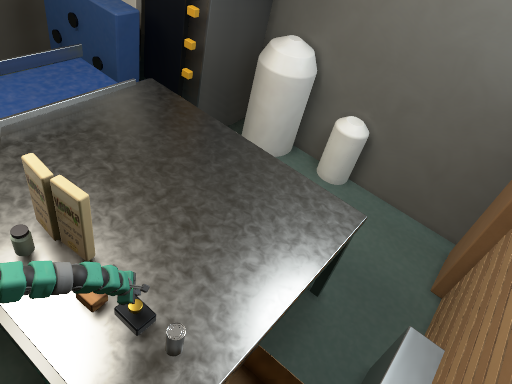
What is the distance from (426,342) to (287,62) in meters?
2.324

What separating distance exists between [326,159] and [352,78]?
75.1 centimetres

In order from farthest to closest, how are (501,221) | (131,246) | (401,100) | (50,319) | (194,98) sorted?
1. (194,98)
2. (401,100)
3. (501,221)
4. (131,246)
5. (50,319)

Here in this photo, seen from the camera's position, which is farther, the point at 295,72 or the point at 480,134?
the point at 295,72

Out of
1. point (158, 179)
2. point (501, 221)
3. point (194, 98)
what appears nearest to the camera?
point (158, 179)

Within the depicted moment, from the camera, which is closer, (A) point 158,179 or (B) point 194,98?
(A) point 158,179

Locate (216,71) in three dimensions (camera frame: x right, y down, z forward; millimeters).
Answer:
(-344, -1050, 3420)

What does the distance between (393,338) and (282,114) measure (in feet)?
6.691

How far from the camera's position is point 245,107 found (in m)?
4.167

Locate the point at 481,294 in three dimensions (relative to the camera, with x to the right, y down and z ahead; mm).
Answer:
(1185, 539, 2063)

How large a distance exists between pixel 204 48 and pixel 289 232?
1.819 meters

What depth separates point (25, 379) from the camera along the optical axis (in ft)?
6.643

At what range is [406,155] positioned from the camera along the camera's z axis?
11.134ft

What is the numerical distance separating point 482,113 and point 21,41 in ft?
14.341

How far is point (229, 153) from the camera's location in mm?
2484

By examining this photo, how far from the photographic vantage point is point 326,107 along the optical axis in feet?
12.032

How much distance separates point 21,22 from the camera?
13.003ft

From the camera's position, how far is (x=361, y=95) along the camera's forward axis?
3.403m

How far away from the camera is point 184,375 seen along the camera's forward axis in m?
1.447

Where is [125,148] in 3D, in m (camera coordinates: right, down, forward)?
(-0.769, -0.256, 2.313)

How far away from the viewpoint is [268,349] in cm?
241.3

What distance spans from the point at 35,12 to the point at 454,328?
4.615 meters

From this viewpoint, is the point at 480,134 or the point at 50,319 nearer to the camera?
the point at 50,319
